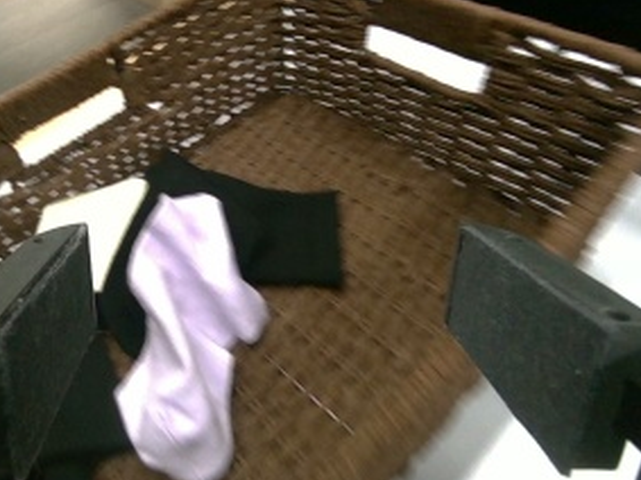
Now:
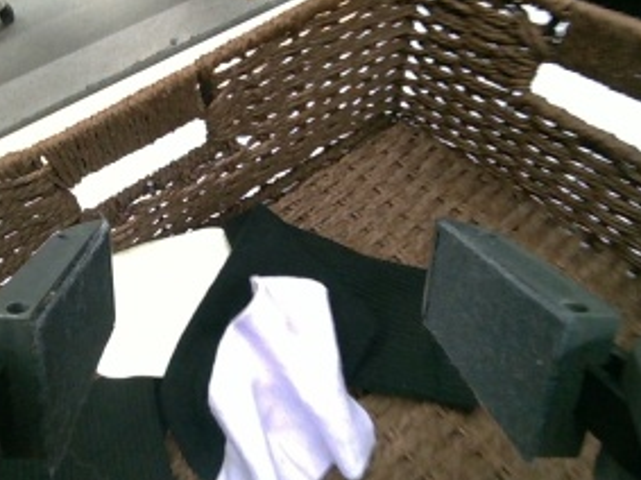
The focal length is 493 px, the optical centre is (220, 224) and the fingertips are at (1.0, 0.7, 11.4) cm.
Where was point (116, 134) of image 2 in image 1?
[48, 98]
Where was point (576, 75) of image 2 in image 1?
[391, 32]
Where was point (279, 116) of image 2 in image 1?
[182, 86]
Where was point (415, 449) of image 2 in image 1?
[298, 319]
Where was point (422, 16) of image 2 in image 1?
[289, 3]
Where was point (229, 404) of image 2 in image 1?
[148, 292]
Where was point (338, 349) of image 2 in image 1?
[232, 247]
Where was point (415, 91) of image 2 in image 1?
[295, 65]
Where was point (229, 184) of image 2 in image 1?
[147, 143]
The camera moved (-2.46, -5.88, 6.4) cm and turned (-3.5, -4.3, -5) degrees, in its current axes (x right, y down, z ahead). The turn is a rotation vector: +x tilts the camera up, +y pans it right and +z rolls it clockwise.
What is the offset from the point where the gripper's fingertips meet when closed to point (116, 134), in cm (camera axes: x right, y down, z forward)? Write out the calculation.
Same point in image 1: (48, 98)
Lens distortion: small
With the camera's turn undone = (48, 98) rotated by (3.5, 4.3, 5) degrees = (99, 56)
Shift in y = 56 - 134 = -78 px
Pixels from centre = 56 - 224 = -168 px
Depth = (focal length × move down - pixels from centre × move ahead) / shift = (493 × (-5.88) - (-168) × 6.4) / (-78) = (-2898.84 - (-1075.2)) / (-78) = -1823.64 / (-78) = 23.4 cm
Right of the camera = (x - centre x) × depth / focal length = (116 - 220) × 23.4 / 493 = -4.9 cm
Down from the camera = (y - centre y) × depth / focal length = (134 - 224) × 23.4 / 493 = -4.3 cm
Offset = (right, down, depth) - fingertips = (-4.9, -4.3, 23.4) - (1.0, 0.7, 11.4) = (-5.9, -5.0, 12.0) cm
Would the fingertips close on that exact spot? no
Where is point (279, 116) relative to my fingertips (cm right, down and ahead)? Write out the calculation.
Same point in image 1: (182, 86)
Lens distortion: small
With the camera's turn undone = (182, 86) rotated by (3.5, 4.3, 5) degrees = (232, 52)
Shift in y = 52 - 116 = -64 px
Pixels from centre = 52 - 224 = -172 px
Depth = (focal length × move down - pixels from centre × move ahead) / shift = (493 × (-5.88) - (-172) × 6.4) / (-64) = (-2898.84 - (-1100.8)) / (-64) = -1798.04 / (-64) = 28.1 cm
Right of the camera = (x - centre x) × depth / focal length = (279 - 220) × 28.1 / 493 = 3.4 cm
Down from the camera = (y - centre y) × depth / focal length = (116 - 224) × 28.1 / 493 = -6.2 cm
Offset = (right, down, depth) - fingertips = (3.4, -6.2, 28.1) - (1.0, 0.7, 11.4) = (2.4, -6.9, 16.7) cm
Would the fingertips close on that exact spot? no
